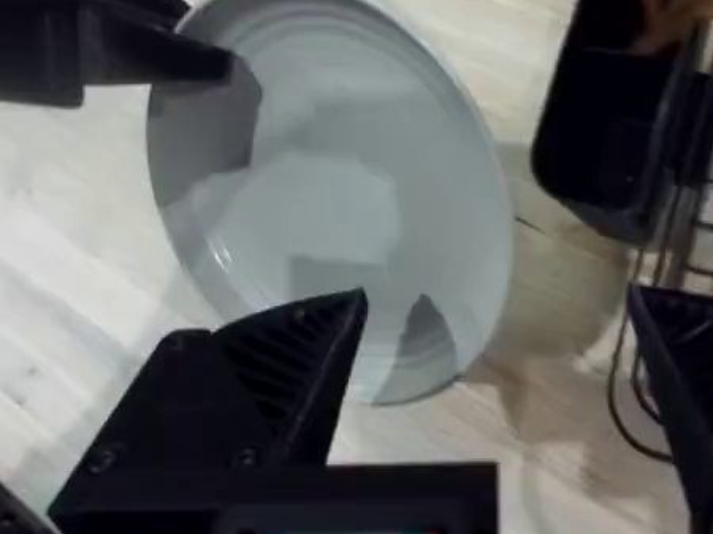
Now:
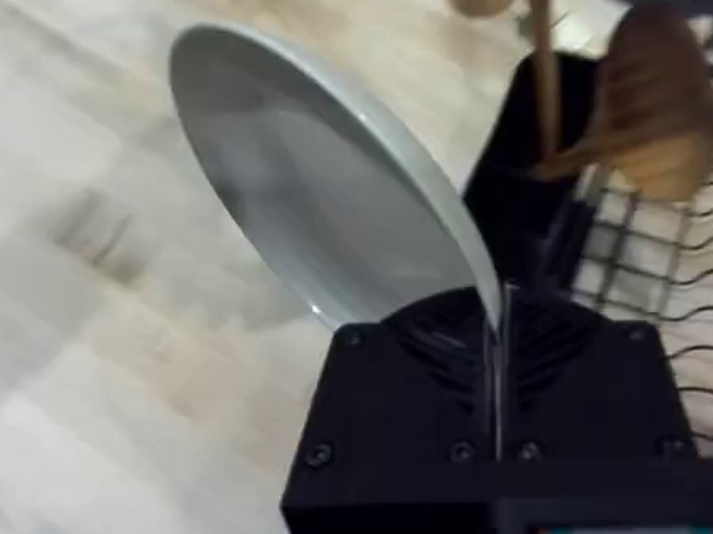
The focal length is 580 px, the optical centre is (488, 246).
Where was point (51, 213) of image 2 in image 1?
hidden
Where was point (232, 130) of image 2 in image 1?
[269, 61]
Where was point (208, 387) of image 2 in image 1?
hidden
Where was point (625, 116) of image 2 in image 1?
out of view
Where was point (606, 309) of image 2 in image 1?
out of view
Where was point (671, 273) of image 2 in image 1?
out of view
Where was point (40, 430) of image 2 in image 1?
hidden
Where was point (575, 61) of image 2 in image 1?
out of view
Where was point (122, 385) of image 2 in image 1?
hidden
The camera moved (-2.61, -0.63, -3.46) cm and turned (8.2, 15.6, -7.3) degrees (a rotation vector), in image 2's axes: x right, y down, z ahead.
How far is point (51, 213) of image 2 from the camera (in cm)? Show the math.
Match in image 1: hidden, so can't triangulate
Depth by eye ≈ 43.3 cm
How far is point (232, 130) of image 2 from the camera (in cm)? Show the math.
Match in image 1: (269, 61)
Lens distortion: small
Without the rotation = (269, 61) rotated by (-8.2, -15.6, 7.3) degrees = (102, 90)
Parallax in x = 102 - 232 = -130 px
Pixels from centre = 102 - 488 = -386 px
Depth = (focal length × move right - pixels from centre × move ahead) / parallax = (580 × (-2.61) - (-386) × (-3.46)) / (-130) = (-1513.8 - 1335.56) / (-130) = -2849.36 / (-130) = 21.9 cm
